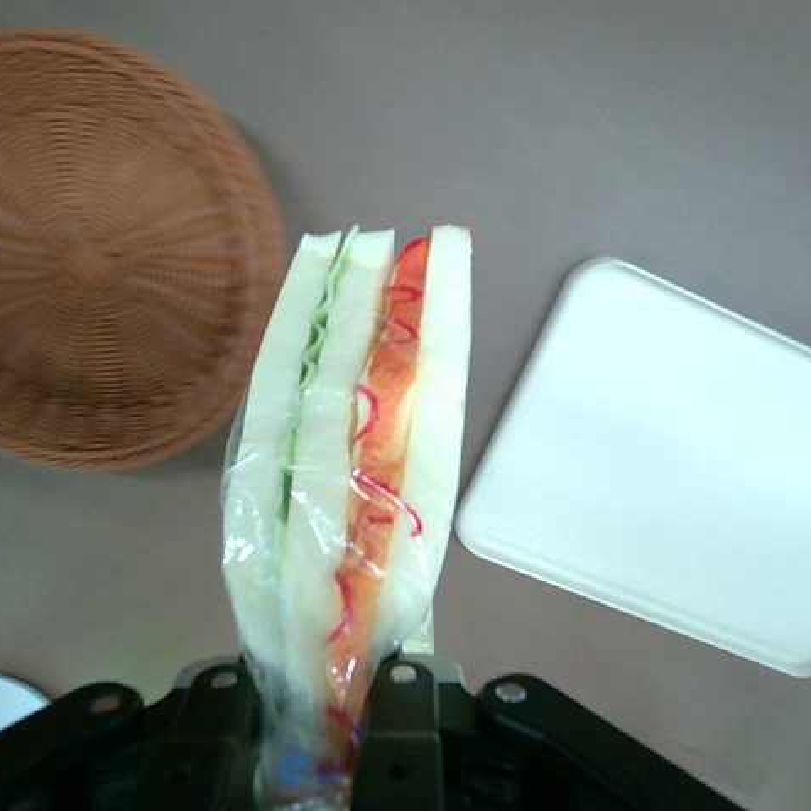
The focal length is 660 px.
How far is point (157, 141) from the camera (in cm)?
45.9
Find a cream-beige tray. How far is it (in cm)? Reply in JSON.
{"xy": [712, 457], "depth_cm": 54.8}
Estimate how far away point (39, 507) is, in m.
0.55
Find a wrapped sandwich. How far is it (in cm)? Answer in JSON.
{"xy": [357, 490], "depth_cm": 13.5}
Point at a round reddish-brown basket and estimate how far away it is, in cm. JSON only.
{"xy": [53, 237], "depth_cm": 47.5}
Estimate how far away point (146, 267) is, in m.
0.48
